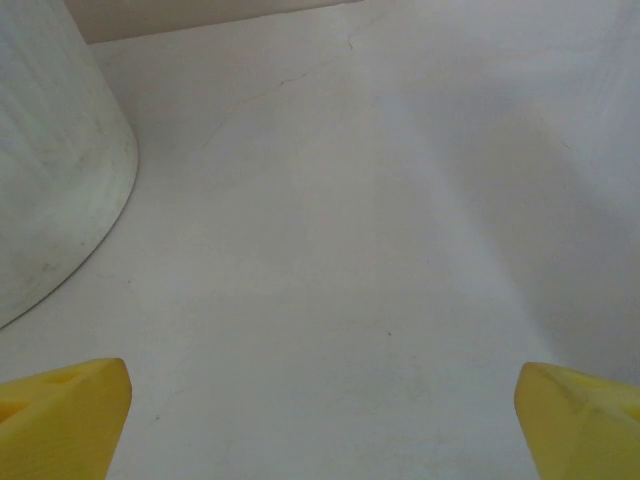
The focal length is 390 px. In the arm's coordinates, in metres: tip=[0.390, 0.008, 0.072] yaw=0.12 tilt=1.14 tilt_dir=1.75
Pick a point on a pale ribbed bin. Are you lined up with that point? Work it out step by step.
Pale ribbed bin: pixel (67, 142)
Going straight down, the gripper lands at: (344, 435)
Gap right in the picture ≈ -0.122 m
Gap up in the picture ≈ 0.116 m
Picture right, in the arm's axes = (cos(yaw), sin(yaw)) = (cos(0.12), sin(0.12)) = (0.993, 0.120)
Picture up, in the arm's axes = (-sin(yaw), cos(yaw)) = (-0.120, 0.993)
Move = gap right * picture right + gap up * picture up = -0.122 * (0.993, 0.120) + 0.116 * (-0.120, 0.993) = (-0.135, 0.101) m
New position = tip + move = (0.390, 0.008) + (-0.135, 0.101) = (0.255, 0.109) m
Distance to move = sqrt((-0.135)^2 + 0.101^2) = 0.169 m
Lined up (within 0.02 m)? 0.169 >= 0.02, so no
